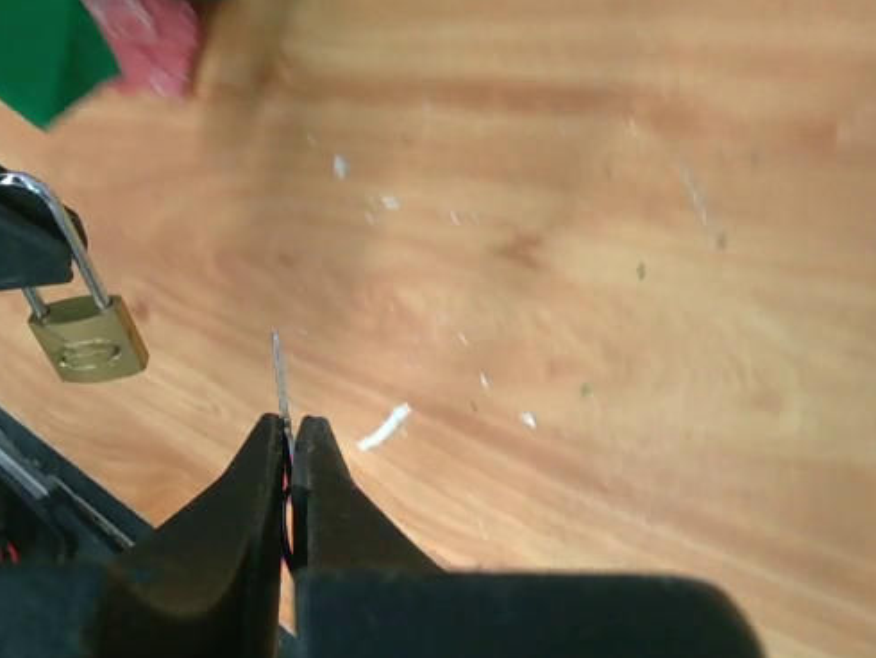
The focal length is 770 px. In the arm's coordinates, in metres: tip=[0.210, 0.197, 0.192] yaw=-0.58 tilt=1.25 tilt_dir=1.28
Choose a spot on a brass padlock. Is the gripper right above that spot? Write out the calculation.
Brass padlock: pixel (86, 342)
Going straight down, the gripper lands at: (627, 487)
Error right in the image ≈ -0.102 m
Error up in the image ≈ 0.039 m
Image right, in the arm's axes = (cos(yaw), sin(yaw)) = (cos(-0.58), sin(-0.58)) = (0.836, -0.548)
Image up, in the arm's axes = (-sin(yaw), cos(yaw)) = (0.548, 0.836)
Move = error right · image right + error up · image up = -0.102 · (0.836, -0.548) + 0.039 · (0.548, 0.836) = (-0.064, 0.088) m
Goal = tip + move = (0.210, 0.197) + (-0.064, 0.088) = (0.146, 0.285) m
Length of the move = √((-0.064)² + 0.088²) = 0.109 m
Lined up (within 0.02 m)? 0.109 ≥ 0.02, so no
